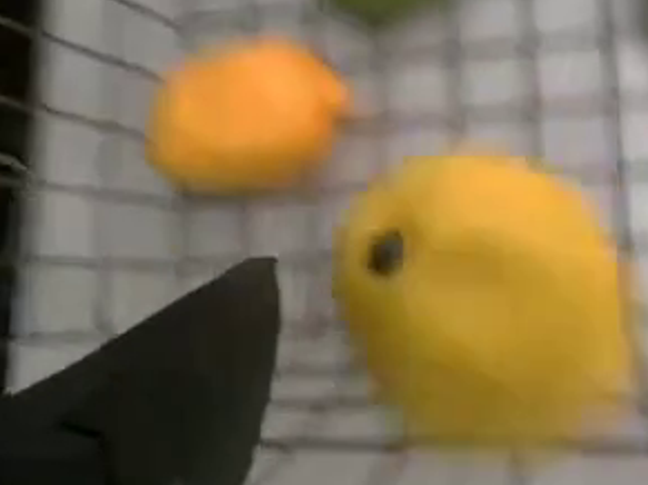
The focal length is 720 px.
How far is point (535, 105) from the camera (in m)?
0.261
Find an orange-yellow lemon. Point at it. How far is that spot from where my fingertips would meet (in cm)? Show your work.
Where the fingertips would meet: pixel (483, 290), depth ~ 10.9 cm
Orange-yellow lemon: pixel (248, 114), depth ~ 22.7 cm
Forward = object depth - fingertip depth = 22.7 - 10.9 = 11.8 cm
Right of the fingertips ~ -6.3 cm
Down from the fingertips ~ -3.6 cm
Distance = sqrt(forward**2 + right**2 + down**2) = sqrt(11.8**2 + (-6.3)**2 + (-3.6)**2) = 13.9 cm
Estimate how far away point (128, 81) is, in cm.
31.0
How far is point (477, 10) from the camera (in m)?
0.272
